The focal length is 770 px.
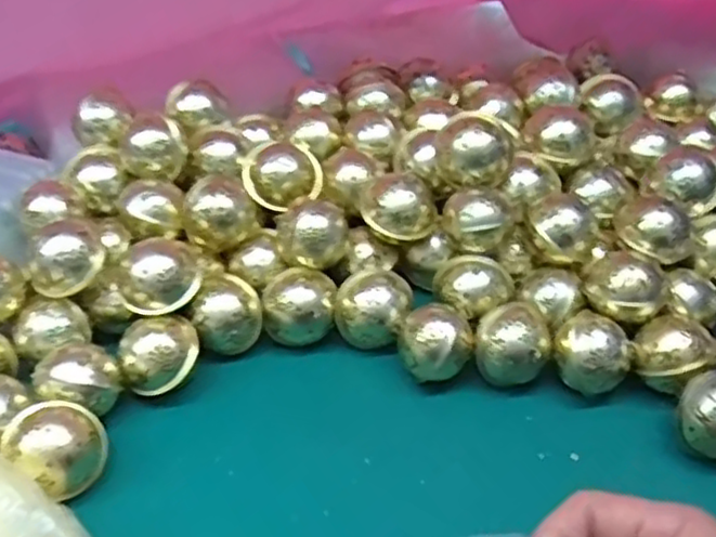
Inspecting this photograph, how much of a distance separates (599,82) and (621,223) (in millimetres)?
273

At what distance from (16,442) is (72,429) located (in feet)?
0.113

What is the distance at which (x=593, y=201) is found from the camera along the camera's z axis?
686 millimetres

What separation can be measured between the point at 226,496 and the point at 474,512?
16.6cm

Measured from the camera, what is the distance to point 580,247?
24.25 inches

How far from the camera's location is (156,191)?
662 millimetres

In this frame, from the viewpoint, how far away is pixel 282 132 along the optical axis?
0.778 m

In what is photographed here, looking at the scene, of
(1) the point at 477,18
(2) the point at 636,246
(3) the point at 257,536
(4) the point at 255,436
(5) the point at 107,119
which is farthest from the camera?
(1) the point at 477,18

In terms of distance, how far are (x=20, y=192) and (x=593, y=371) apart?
0.501 metres

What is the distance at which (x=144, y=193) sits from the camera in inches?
25.72

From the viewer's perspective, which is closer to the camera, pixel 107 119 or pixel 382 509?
pixel 382 509

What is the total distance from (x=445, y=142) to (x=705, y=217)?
0.229 meters

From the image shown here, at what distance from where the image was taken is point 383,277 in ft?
2.034

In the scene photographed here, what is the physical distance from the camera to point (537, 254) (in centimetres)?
64.0

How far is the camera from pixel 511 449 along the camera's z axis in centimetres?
54.1

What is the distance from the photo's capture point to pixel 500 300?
0.617 metres

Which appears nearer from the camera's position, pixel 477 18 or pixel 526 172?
pixel 526 172

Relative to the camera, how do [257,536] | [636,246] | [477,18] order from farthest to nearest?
[477,18] > [636,246] > [257,536]

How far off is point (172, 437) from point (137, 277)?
0.399 ft

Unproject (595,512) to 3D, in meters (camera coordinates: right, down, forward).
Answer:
(0.106, 0.110, 0.346)

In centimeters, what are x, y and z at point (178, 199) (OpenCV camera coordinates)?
(-15.5, -5.9, 67.1)

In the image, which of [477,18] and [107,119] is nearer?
[107,119]

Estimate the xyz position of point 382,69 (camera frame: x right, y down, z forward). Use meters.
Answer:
(0.028, -0.221, 0.861)
